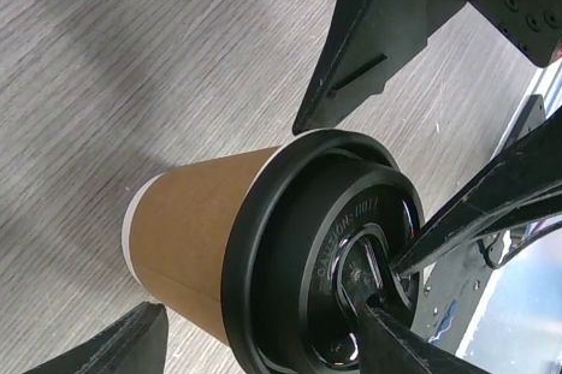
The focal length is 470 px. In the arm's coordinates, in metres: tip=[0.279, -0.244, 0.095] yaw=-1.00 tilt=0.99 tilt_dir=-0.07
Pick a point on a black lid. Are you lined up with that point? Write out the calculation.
Black lid: pixel (306, 278)
Going straight down, the gripper lands at: (258, 314)
Gap right in the image ≈ -0.004 m
Gap up in the image ≈ 0.016 m
Image right, in the arm's axes = (cos(yaw), sin(yaw)) = (cos(-1.00), sin(-1.00)) = (0.540, -0.841)
Image up, in the arm's axes = (-sin(yaw), cos(yaw)) = (0.841, 0.540)
Move = gap right × image right + gap up × image up = -0.004 × (0.540, -0.841) + 0.016 × (0.841, 0.540) = (0.011, 0.012) m
New position = tip + move = (0.279, -0.244) + (0.011, 0.012) = (0.290, -0.232) m
Length of the move = √(0.011² + 0.012²) = 0.016 m
Lined up (within 0.02 m)? 0.016 < 0.02, so yes
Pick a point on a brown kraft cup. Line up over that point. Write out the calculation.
Brown kraft cup: pixel (190, 247)
Going straight down, the gripper lands at: (258, 314)
Gap right in the image ≈ -0.011 m
Gap up in the image ≈ 0.020 m
Image right, in the arm's axes = (cos(yaw), sin(yaw)) = (cos(-1.00), sin(-1.00)) = (0.540, -0.841)
Image up, in the arm's axes = (-sin(yaw), cos(yaw)) = (0.841, 0.540)
Move = gap right × image right + gap up × image up = -0.011 × (0.540, -0.841) + 0.020 × (0.841, 0.540) = (0.011, 0.020) m
New position = tip + move = (0.279, -0.244) + (0.011, 0.020) = (0.290, -0.224) m
Length of the move = √(0.011² + 0.020²) = 0.023 m
Lined up to begin with (within 0.02 m)? 0.023 ≥ 0.02, so no
